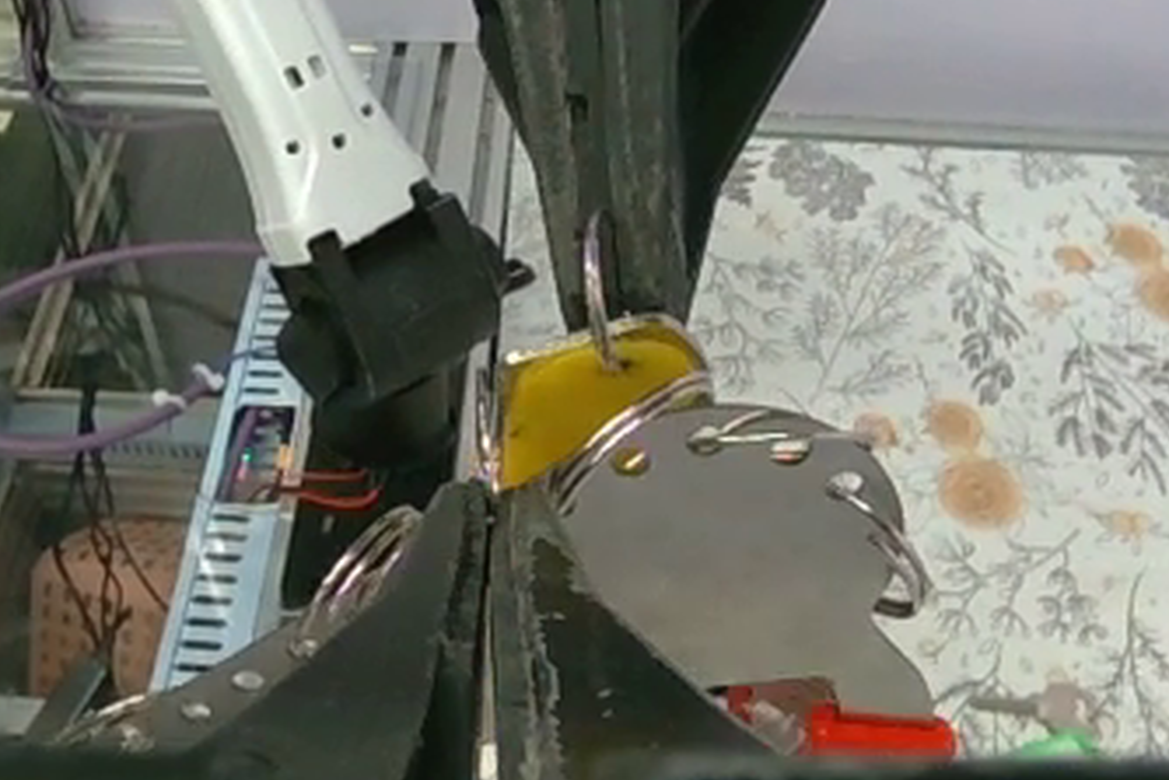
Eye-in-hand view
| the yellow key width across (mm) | 11 |
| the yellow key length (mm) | 23 |
